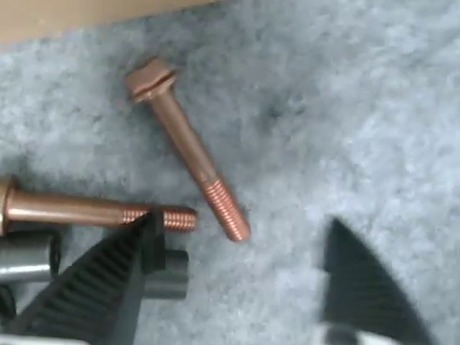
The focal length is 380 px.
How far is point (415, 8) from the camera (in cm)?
14.6
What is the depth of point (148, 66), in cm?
13.2
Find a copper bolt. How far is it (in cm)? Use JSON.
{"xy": [150, 83], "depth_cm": 13.1}
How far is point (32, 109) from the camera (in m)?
0.14
